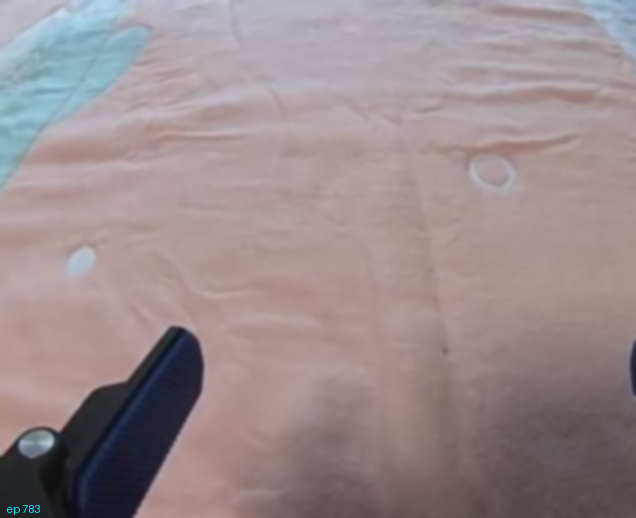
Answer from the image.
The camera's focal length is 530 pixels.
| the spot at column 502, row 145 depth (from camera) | 27.6 centimetres |
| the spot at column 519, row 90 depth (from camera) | 30.3 centimetres |
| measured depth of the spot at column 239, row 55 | 35.9 centimetres |
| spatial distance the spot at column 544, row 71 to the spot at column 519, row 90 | 3.2 centimetres |
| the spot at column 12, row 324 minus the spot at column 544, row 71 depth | -6.5 centimetres |
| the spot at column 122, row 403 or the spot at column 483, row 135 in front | the spot at column 122, row 403 |
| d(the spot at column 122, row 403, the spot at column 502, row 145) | 24.7 centimetres |
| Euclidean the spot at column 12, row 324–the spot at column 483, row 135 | 27.9 centimetres |
